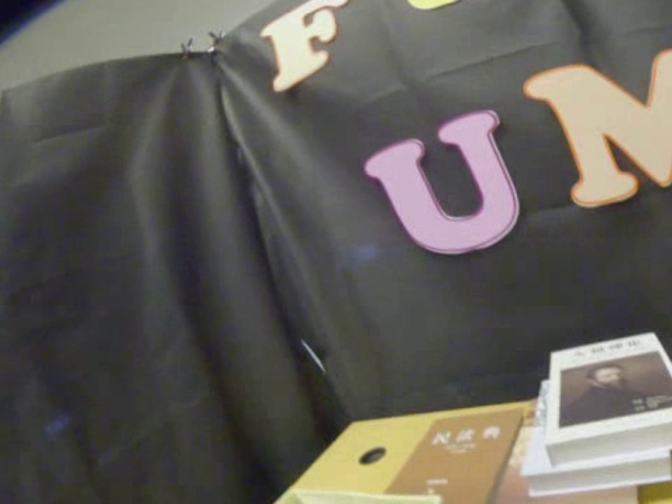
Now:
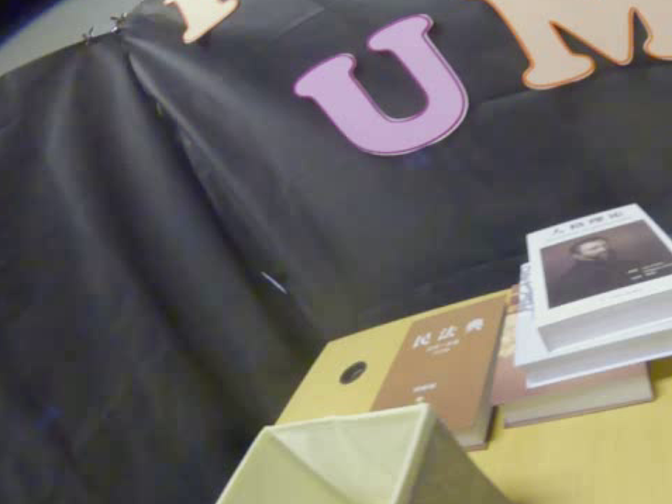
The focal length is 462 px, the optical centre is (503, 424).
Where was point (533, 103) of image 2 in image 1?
[577, 218]
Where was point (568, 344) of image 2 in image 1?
[571, 461]
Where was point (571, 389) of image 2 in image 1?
[567, 501]
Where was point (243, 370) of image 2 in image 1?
[270, 435]
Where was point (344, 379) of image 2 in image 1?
[363, 460]
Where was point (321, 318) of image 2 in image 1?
[351, 401]
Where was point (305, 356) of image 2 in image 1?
[329, 432]
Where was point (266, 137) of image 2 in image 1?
[334, 215]
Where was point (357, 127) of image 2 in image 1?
[415, 219]
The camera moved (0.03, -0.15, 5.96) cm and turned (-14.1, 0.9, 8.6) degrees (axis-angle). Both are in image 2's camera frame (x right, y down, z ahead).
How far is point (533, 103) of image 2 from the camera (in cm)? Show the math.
Match in image 1: (577, 218)
Lens distortion: too large to triangulate
Estimated depth ≈ 58.3 cm
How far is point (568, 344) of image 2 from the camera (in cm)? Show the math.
Match in image 1: (571, 461)
Lens distortion: too large to triangulate
Estimated depth ≈ 44.6 cm
